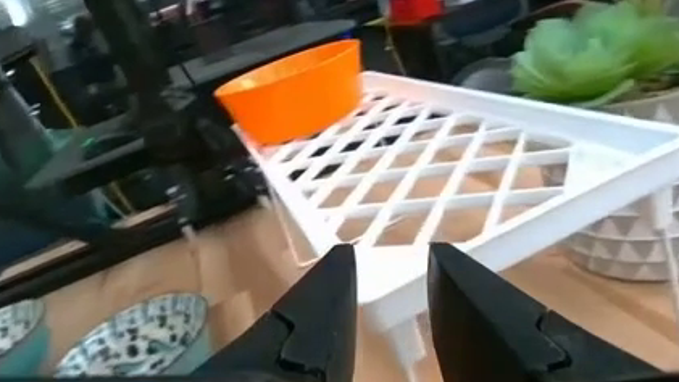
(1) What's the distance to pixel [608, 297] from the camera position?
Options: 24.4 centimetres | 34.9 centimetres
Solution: 34.9 centimetres
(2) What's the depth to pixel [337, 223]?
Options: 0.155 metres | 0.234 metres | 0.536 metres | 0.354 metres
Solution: 0.234 metres
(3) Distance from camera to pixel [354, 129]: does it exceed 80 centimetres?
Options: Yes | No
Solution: No
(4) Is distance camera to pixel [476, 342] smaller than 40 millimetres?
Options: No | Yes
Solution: No
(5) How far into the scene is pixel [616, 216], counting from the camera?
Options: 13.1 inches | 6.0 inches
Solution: 13.1 inches
